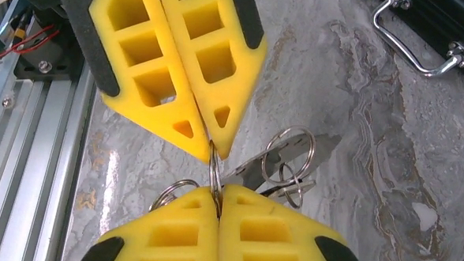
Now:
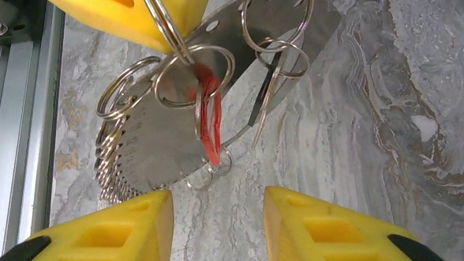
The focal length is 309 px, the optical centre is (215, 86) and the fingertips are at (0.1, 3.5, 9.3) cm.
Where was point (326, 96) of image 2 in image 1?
[332, 171]
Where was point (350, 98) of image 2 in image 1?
[355, 176]
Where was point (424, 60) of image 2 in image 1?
[429, 148]
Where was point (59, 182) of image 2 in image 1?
[77, 219]
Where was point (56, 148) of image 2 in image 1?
[78, 186]
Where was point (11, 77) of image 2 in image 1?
[48, 110]
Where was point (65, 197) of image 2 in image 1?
[80, 235]
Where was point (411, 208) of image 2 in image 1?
out of view
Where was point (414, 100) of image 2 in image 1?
[416, 186]
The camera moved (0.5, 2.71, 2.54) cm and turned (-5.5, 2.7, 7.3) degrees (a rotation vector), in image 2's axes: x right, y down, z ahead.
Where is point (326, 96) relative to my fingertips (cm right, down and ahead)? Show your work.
In image 1: (332, 171)
Lens distortion: small
With the camera's turn undone = (332, 171) rotated by (5.5, -2.7, -7.3) degrees = (321, 125)
Disparity in y = 125 - 96 = 29 px
Pixels from centre = 125 - 86 = 39 px
Depth = (focal length · move down - pixels from centre · move ahead) / disparity = (309 · 2.71 - 39 · 2.54) / 29 = (837.39 - 99.06) / 29 = 738.33 / 29 = 25.5 cm
Right of the camera = (x - centre x) · depth / focal length = (326 - 215) · 25.5 / 309 = 9.2 cm
Down from the camera = (y - centre y) · depth / focal length = (96 - 86) · 25.5 / 309 = 0.8 cm
From the fingertips = (right, down, depth) - fingertips = (9.2, 0.8, 25.5) - (0.1, 3.5, 9.3) = (9.1, -2.7, 16.2) cm
Between the fingers? no
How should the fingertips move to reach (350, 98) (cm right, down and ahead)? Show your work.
In image 1: (355, 176)
Lens distortion: small
With the camera's turn undone = (355, 176) rotated by (5.5, -2.7, -7.3) degrees = (343, 127)
Disparity in y = 127 - 98 = 29 px
Pixels from centre = 127 - 86 = 41 px
Depth = (focal length · move down - pixels from centre · move ahead) / disparity = (309 · 2.71 - 41 · 2.54) / 29 = (837.39 - 104.14) / 29 = 733.25 / 29 = 25.3 cm
Right of the camera = (x - centre x) · depth / focal length = (350 - 215) · 25.3 / 309 = 11.1 cm
Down from the camera = (y - centre y) · depth / focal length = (98 - 86) · 25.3 / 309 = 1.0 cm
From the fingertips = (right, down, depth) - fingertips = (11.1, 1.0, 25.3) - (0.1, 3.5, 9.3) = (11.0, -2.5, 16.0) cm
Between the fingers? no
